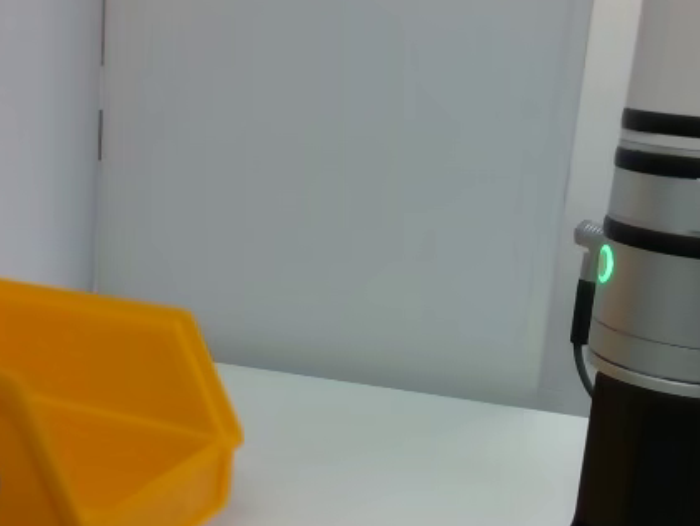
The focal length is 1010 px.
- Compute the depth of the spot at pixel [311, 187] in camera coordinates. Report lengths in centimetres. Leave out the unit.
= 85.1
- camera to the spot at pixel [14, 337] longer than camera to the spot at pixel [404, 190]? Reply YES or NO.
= NO
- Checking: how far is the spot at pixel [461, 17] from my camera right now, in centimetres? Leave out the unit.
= 80.2
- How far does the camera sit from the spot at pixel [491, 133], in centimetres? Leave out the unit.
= 81.2
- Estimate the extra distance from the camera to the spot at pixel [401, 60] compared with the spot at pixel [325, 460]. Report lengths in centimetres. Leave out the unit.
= 16.1
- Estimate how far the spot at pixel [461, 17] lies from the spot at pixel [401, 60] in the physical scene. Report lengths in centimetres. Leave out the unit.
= 5.6
